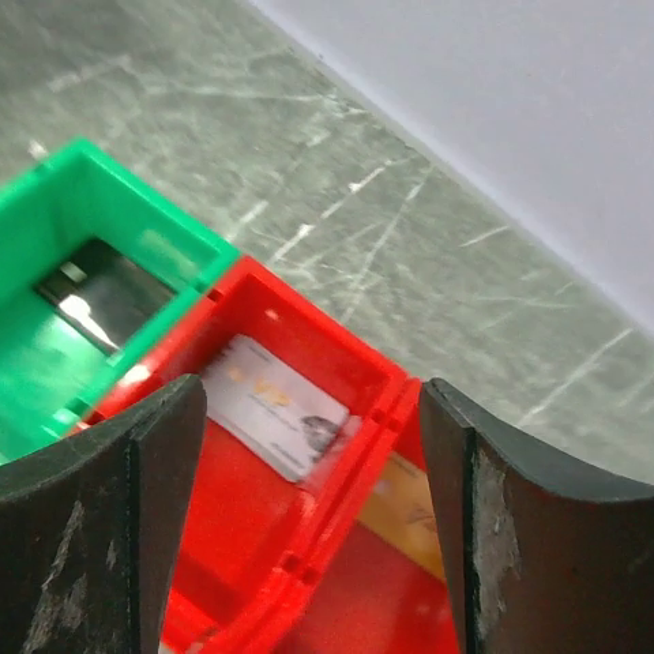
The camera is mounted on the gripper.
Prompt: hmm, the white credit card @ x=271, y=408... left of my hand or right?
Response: left

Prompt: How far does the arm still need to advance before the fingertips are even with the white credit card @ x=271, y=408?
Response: approximately 93 mm

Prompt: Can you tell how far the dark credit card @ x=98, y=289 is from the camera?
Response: approximately 354 mm

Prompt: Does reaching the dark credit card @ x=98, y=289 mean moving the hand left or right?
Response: left

